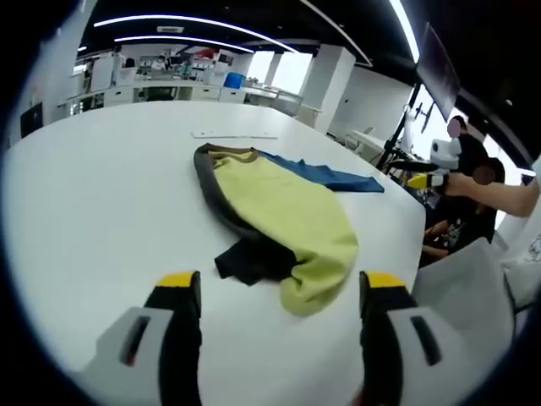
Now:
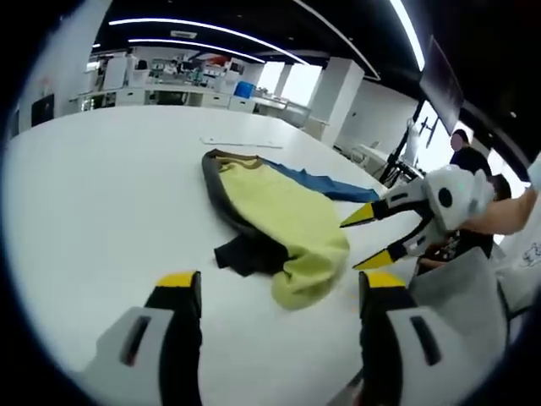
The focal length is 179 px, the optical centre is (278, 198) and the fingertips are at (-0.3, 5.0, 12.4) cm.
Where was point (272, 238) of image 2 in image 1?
[276, 240]
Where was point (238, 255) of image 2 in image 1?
[240, 261]
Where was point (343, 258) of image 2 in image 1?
[354, 257]
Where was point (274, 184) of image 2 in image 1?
[272, 179]
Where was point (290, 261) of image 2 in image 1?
[298, 266]
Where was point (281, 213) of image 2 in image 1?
[284, 211]
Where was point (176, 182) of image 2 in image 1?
[168, 182]
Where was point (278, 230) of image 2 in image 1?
[280, 230]
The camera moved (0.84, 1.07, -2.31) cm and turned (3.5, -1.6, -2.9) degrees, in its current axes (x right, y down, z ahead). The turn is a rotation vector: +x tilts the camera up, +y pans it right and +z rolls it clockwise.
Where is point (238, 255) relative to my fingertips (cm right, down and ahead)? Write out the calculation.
Match in image 1: (240, 261)
Lens distortion: too large to triangulate
Depth by eye ~ 20.4 cm
Right of the camera ~ -4.8 cm
Down from the camera ~ 6.8 cm
From the fingertips = (right, down, depth) - fingertips = (-4.8, 6.8, 20.4) - (-0.3, 5.0, 12.4) = (-4.5, 1.8, 8.0) cm
Would closing now pinch that exact spot? no
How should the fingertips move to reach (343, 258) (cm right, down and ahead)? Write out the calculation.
Match in image 1: (354, 257)
Lens distortion: small
With the camera's turn undone = (354, 257) rotated by (-3.5, 1.6, 2.9) degrees = (358, 274)
Shift in y = 274 - 258 = 16 px
Pixels from centre = 274 - 198 = 76 px
Depth = (focal length * move down - pixels from centre * move ahead) / shift = (179 * 1.07 - 76 * (-2.31)) / 16 = (191.53 - (-175.56)) / 16 = 367.09 / 16 = 22.9 cm
Right of the camera ~ 9.2 cm
Down from the camera ~ 8.5 cm
From the fingertips = (right, down, depth) - fingertips = (9.2, 8.5, 22.9) - (-0.3, 5.0, 12.4) = (9.5, 3.5, 10.5) cm
Would closing now pinch that exact spot? no
